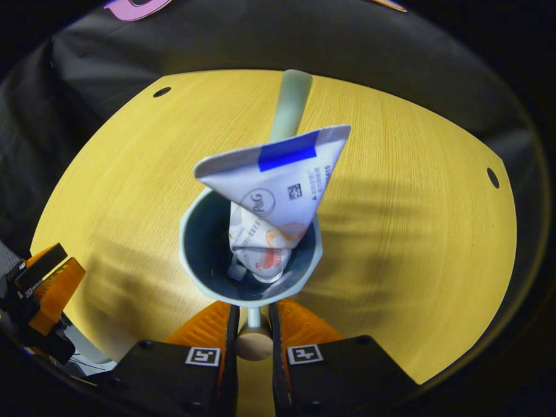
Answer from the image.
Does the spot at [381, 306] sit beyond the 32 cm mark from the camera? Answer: no
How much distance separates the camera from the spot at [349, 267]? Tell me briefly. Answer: About 19.0 cm.
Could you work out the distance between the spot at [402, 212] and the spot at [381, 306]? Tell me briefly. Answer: About 12.7 cm.
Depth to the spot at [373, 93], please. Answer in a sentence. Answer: It's roughly 31.8 cm from the lens.
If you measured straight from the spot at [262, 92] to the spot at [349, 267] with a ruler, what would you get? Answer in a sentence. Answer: The distance is about 35.6 cm.
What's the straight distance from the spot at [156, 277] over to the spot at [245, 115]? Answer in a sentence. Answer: The distance is about 29.7 cm.
